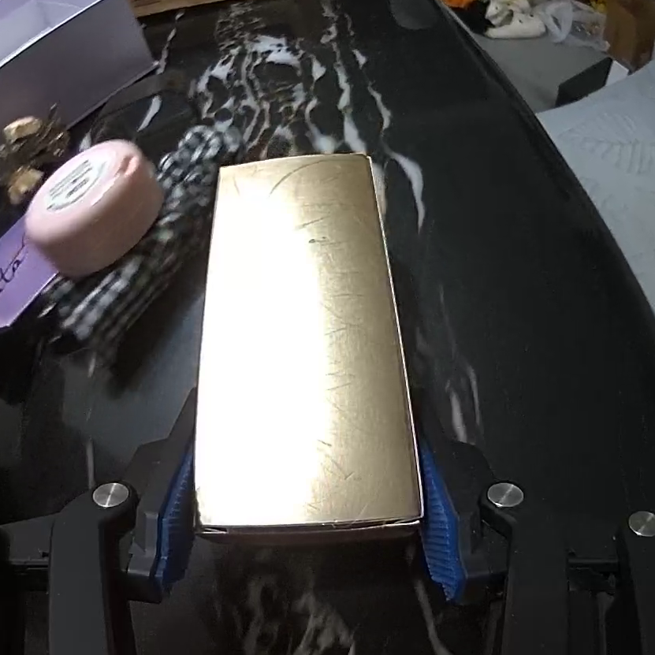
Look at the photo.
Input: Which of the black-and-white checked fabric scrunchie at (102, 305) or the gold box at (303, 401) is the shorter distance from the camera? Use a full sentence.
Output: From the camera's viewpoint, the closer of the black-and-white checked fabric scrunchie at (102, 305) and the gold box at (303, 401) is the gold box.
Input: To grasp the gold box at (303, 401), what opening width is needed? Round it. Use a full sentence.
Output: A gripper closing on the gold box at (303, 401) needs an opening of about 4 centimeters.
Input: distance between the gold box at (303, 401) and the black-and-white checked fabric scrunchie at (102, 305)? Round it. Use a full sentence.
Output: The direct distance between the gold box at (303, 401) and the black-and-white checked fabric scrunchie at (102, 305) works out to 8 centimeters.
